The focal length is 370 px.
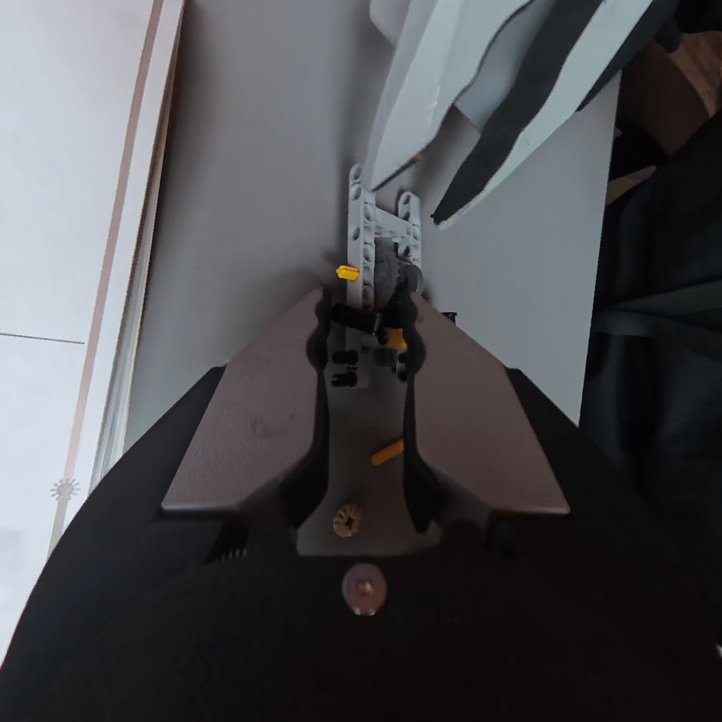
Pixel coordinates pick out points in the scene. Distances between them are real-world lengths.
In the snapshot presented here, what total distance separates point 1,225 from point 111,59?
0.177 feet

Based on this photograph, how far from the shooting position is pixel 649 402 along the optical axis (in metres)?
0.255

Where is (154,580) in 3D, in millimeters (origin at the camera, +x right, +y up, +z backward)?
(-30, -31, -58)

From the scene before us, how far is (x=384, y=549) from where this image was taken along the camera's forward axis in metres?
0.176

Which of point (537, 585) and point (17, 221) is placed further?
point (17, 221)

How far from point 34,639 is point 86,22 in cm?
13.8

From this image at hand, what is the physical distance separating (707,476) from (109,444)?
0.304m

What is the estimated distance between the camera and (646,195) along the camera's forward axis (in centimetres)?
26.3

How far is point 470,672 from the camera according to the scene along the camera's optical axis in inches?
1.81

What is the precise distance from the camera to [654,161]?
1.229ft

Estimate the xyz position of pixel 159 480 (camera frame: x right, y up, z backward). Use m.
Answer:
(-0.036, -0.021, -0.071)

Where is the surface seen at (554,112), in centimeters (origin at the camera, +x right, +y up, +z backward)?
(7.1, 9.1, -12.6)

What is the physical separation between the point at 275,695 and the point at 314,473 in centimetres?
3.3

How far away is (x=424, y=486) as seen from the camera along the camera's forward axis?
0.073 metres

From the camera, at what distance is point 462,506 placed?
0.222 ft

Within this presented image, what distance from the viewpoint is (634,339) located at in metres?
0.259

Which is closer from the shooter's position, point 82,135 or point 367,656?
point 367,656

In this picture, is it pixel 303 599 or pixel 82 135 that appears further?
pixel 82 135

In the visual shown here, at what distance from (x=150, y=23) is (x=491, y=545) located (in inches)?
6.19

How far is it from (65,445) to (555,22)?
0.201 meters

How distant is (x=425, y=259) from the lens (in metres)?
0.179
